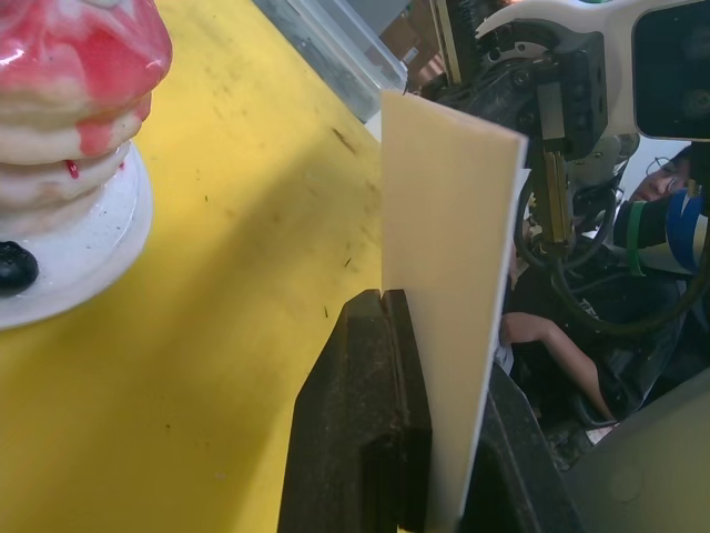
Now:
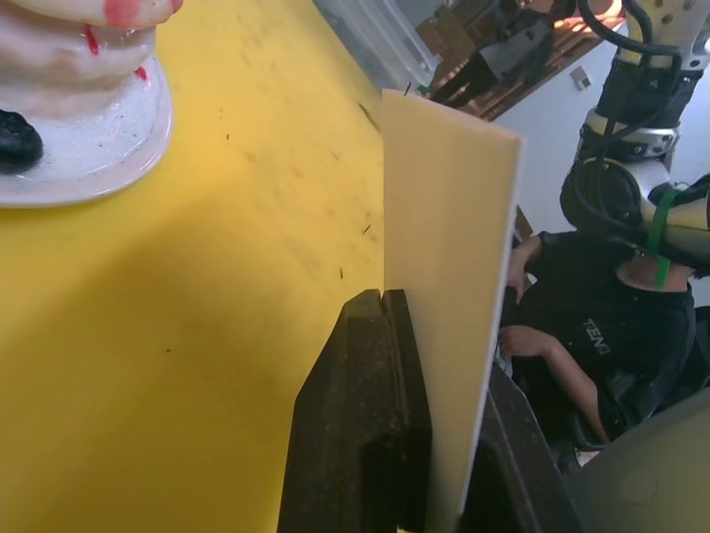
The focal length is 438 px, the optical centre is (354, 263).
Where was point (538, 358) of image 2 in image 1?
[537, 342]
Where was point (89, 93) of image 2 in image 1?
[73, 202]
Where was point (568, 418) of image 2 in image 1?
[571, 397]
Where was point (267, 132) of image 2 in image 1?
[244, 184]
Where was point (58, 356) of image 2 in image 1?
[71, 453]
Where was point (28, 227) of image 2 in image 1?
[32, 335]
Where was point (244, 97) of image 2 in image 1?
[219, 152]
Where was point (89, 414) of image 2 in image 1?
[104, 501]
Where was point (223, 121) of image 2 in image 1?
[200, 184]
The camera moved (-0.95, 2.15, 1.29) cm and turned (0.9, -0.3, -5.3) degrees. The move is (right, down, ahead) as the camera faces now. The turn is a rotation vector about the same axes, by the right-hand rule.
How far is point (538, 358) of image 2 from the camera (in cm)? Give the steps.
Match in image 1: (537, 342)
Lens distortion: small
Corrected for the turn = (537, 342) rotated by (-0.9, 0.3, 5.3) degrees = (532, 366)
Disparity in y = 366 - 358 = 8 px, too small to triangulate
Estimated depth ~ 96.7 cm
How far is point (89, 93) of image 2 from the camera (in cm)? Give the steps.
Match in image 1: (73, 202)
Lens distortion: small
Corrected for the turn = (73, 202) rotated by (-0.9, 0.3, 5.3) degrees = (83, 184)
Disparity in y = 184 - 93 = 91 px
Pixels from centre = 184 - 263 = -79 px
Depth = (focal length * move down - pixels from centre * move ahead) / disparity = (438 * 2.15 - (-79) * 1.29) / 91 = (941.7 - (-101.91)) / 91 = 1043.61 / 91 = 11.5 cm
